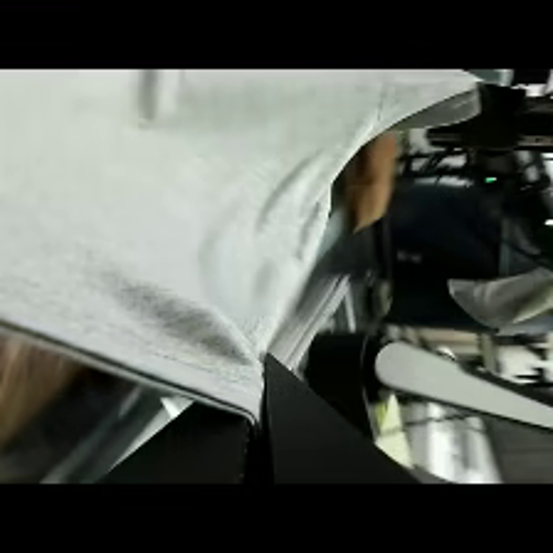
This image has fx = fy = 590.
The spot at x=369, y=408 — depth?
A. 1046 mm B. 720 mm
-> B.
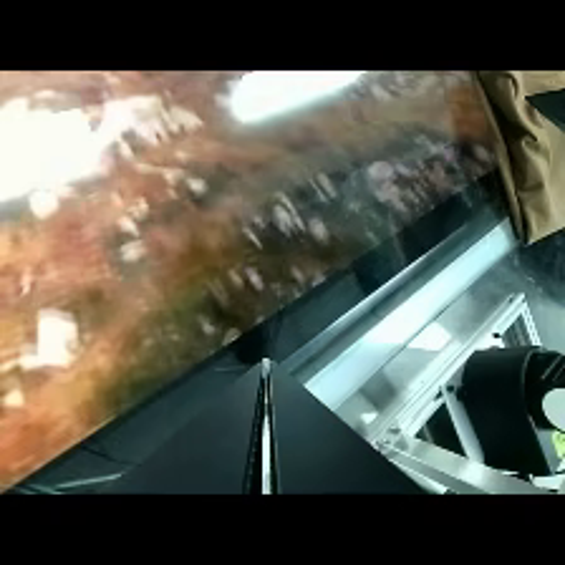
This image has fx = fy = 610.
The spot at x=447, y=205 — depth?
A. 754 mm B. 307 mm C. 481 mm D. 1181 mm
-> A.
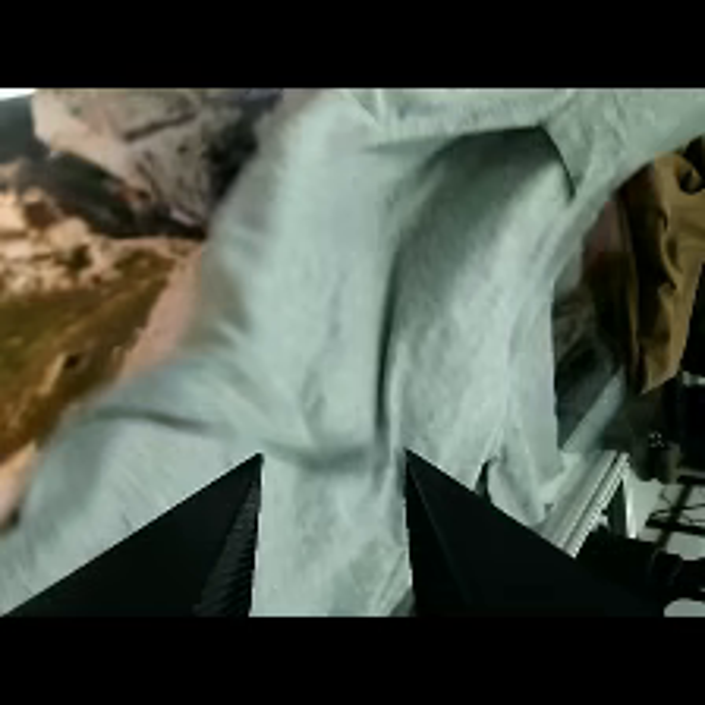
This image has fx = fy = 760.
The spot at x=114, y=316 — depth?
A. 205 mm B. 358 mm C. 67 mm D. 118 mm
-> B.
